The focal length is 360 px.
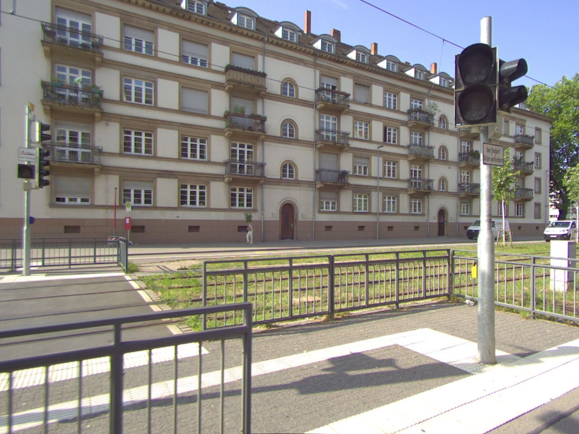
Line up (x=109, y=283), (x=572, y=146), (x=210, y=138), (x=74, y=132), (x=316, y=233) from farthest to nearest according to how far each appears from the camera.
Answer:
(x=572, y=146) → (x=316, y=233) → (x=210, y=138) → (x=74, y=132) → (x=109, y=283)

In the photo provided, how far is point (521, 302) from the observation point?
5.79m

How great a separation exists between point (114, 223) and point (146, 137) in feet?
19.4

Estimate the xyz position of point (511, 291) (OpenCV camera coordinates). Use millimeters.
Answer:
(4434, 1434, 7146)

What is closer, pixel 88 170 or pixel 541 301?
pixel 541 301

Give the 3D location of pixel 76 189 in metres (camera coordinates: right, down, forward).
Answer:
(-12.79, -1.58, 21.21)

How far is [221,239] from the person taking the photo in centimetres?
2491

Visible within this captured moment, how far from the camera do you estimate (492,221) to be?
3516 cm

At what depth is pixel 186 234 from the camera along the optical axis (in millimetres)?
24289

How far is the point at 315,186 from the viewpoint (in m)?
29.7

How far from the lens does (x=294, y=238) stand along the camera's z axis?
1063 inches

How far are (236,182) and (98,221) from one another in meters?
9.48

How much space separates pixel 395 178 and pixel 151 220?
22.5m

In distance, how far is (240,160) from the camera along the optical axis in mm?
26484

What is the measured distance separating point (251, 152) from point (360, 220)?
11770mm

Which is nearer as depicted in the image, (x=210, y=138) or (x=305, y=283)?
(x=305, y=283)

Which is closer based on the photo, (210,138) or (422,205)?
(210,138)

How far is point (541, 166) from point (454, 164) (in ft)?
60.1

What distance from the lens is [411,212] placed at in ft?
117

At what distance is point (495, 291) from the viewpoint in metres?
6.63

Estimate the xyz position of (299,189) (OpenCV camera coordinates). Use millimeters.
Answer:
(830, -2155, 28925)

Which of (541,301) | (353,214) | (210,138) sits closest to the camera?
(541,301)

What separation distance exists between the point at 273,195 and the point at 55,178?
562 inches
